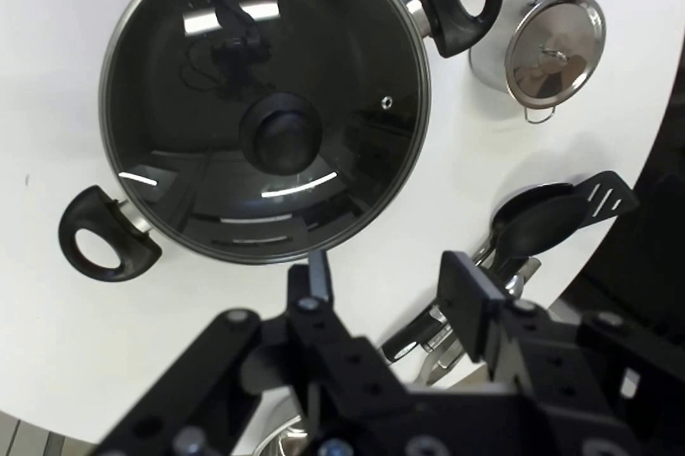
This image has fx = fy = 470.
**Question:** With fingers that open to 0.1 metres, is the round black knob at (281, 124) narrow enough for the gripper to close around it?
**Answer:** yes

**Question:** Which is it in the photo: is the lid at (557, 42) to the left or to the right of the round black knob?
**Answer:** right

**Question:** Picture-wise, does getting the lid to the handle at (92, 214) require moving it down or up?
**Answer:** down

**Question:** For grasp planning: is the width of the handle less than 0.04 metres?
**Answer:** no

